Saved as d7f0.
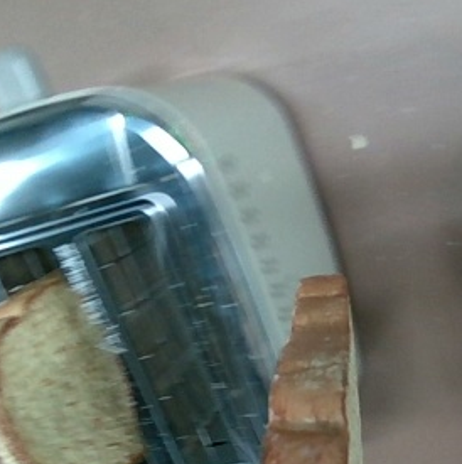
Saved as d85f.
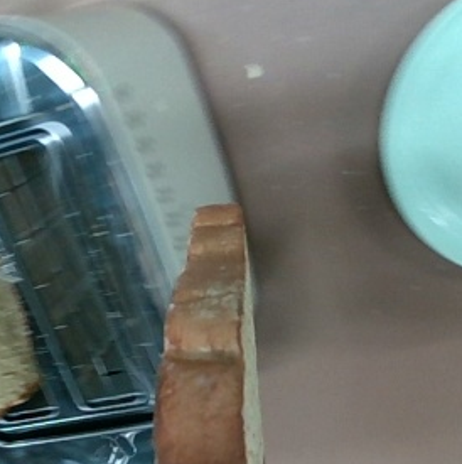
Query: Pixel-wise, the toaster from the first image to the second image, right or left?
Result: left
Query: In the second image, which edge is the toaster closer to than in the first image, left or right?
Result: left
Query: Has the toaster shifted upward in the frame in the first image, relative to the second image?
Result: no
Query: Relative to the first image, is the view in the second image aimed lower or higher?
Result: lower
